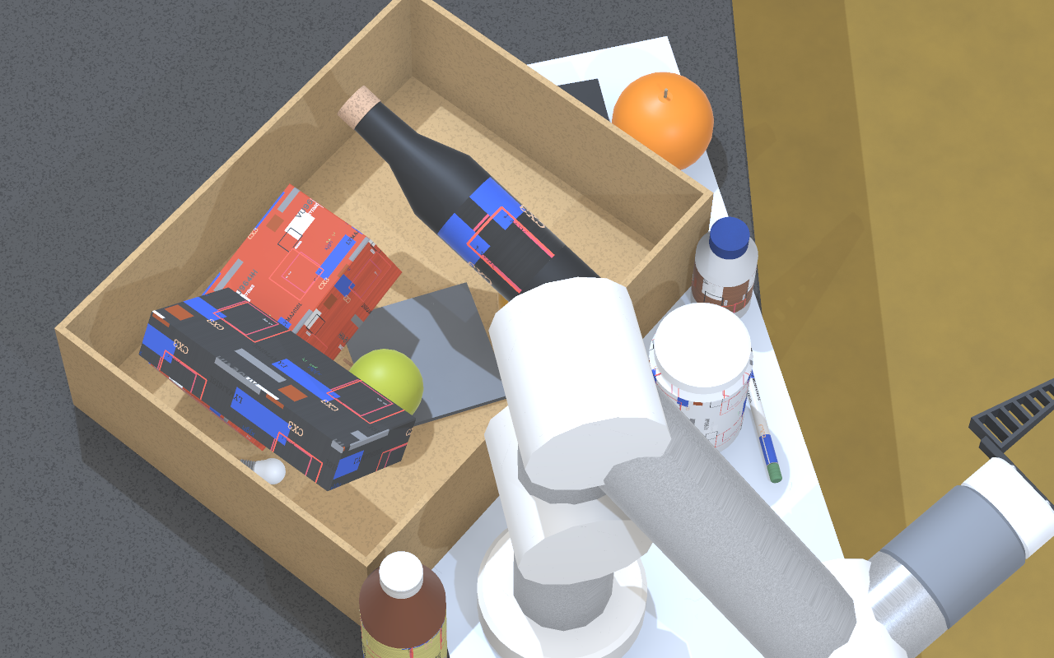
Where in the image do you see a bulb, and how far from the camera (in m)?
[268, 469], 2.240 m

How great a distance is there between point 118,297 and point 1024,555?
691mm

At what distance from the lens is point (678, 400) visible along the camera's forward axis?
2196 mm

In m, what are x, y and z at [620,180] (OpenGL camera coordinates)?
(0.073, 0.115, -2.324)

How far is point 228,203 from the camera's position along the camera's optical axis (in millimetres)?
2290

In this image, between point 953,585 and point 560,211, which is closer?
point 953,585

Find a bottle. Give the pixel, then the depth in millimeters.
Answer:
[464,204], 2199 millimeters

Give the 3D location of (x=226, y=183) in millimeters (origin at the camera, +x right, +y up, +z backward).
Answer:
(-228, 111, -2265)

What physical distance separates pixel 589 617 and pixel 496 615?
6.8 centimetres

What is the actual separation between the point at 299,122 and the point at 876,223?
110.7 cm

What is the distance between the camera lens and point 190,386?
84.15 inches

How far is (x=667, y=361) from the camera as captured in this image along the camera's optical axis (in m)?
2.182

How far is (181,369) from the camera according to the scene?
84.21 inches

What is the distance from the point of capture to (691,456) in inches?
75.93

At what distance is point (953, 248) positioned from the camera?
3.251 meters

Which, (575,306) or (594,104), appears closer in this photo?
(575,306)

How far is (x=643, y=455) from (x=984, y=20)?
1.616m

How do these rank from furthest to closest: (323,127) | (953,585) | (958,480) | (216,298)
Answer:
(958,480) → (323,127) → (216,298) → (953,585)

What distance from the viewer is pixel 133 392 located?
85.31 inches
